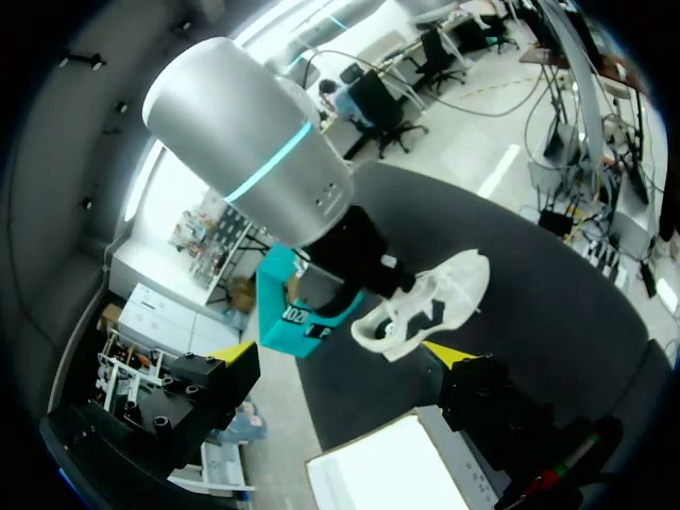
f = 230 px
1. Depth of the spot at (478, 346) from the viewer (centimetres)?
~31.9 cm
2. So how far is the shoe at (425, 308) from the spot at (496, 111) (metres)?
~2.294 m
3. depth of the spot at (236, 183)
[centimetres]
~13.6 cm
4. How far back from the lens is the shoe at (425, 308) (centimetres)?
~35.7 cm
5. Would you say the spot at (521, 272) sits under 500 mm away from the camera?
yes
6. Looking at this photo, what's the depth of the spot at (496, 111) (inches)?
~55.1 in
